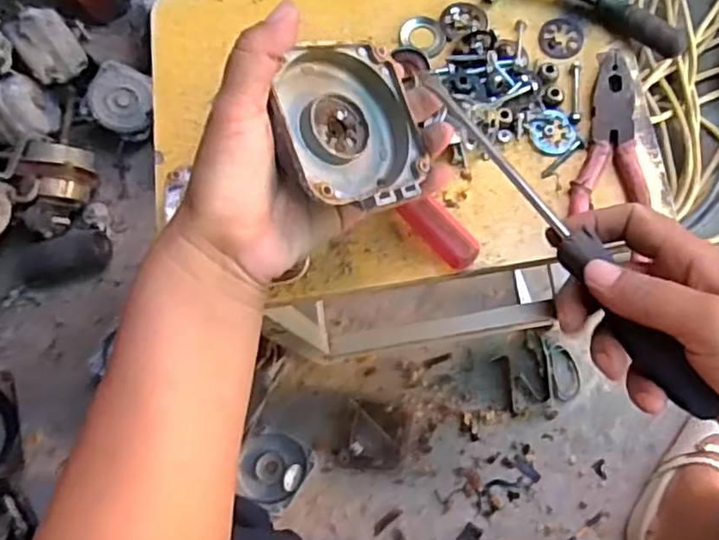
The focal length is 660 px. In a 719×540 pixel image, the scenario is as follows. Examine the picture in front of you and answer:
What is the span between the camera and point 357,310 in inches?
34.53

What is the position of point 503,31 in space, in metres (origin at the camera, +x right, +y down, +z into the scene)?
(0.103, -0.170, 0.452)

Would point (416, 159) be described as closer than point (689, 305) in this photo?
No

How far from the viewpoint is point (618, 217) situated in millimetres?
299

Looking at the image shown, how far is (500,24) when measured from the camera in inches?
17.92

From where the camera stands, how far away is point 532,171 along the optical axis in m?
0.430

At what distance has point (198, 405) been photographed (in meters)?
0.336

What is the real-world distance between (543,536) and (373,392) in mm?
266

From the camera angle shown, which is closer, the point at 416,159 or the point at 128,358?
the point at 128,358

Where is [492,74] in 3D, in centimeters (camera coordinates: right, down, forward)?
(9.1, -13.3, 43.6)

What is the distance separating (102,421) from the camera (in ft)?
1.086

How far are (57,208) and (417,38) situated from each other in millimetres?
598

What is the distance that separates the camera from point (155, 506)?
32.7 centimetres

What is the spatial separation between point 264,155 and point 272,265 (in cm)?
5.5

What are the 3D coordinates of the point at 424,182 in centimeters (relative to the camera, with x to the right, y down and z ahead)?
(3.7, -4.8, 36.5)

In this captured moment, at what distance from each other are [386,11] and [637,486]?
0.628m

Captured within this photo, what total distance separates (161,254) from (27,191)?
649mm

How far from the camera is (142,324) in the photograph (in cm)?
33.1

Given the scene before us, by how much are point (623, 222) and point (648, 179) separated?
14.0cm

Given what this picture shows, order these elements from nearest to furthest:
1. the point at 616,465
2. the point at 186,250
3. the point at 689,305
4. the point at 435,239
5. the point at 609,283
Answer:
the point at 689,305 < the point at 609,283 < the point at 186,250 < the point at 435,239 < the point at 616,465

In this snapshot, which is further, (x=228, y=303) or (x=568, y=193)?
(x=568, y=193)

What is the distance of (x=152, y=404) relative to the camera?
0.330 meters

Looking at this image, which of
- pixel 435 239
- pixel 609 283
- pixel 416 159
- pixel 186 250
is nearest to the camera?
pixel 609 283
